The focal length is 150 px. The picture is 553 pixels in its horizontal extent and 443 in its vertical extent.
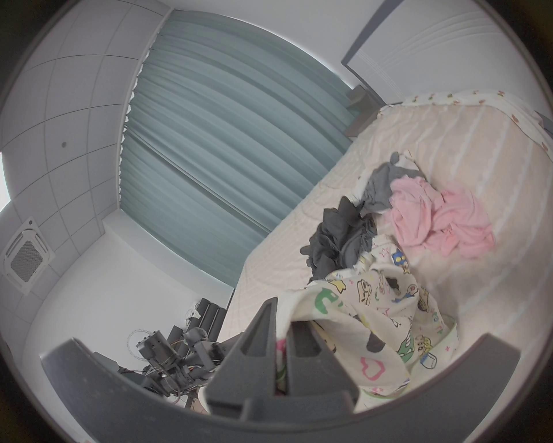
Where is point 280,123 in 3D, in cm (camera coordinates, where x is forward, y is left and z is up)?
(120.1, -3.6, 88.6)

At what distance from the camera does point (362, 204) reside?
1.337ft

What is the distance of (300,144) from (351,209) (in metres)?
1.12

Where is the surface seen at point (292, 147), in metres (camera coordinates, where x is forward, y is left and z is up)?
(1.307, -0.154, 0.690)

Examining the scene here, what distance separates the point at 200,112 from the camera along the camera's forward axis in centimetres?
118.4

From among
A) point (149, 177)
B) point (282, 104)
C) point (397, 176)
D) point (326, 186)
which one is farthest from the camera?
point (149, 177)

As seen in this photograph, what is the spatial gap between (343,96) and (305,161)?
72.6 centimetres

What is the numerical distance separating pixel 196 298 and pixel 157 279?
0.82 m

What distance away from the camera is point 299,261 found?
716mm

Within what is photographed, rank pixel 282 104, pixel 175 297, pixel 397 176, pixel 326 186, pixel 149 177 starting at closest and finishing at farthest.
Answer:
pixel 397 176
pixel 326 186
pixel 282 104
pixel 149 177
pixel 175 297

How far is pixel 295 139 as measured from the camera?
49.68 inches

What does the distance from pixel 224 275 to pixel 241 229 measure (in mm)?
1252

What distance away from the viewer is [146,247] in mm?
2143

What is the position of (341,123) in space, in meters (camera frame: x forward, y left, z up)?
(1.180, -0.620, 0.923)

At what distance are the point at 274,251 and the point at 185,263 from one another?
2.26 meters

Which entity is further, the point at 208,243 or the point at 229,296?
the point at 229,296

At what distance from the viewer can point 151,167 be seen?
1.56 metres

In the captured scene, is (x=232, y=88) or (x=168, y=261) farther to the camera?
(x=168, y=261)

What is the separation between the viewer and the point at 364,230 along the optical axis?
17.12 inches

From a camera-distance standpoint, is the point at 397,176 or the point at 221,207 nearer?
the point at 397,176

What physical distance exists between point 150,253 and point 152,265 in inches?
9.21

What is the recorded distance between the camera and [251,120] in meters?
1.21

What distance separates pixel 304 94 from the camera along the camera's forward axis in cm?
107.0
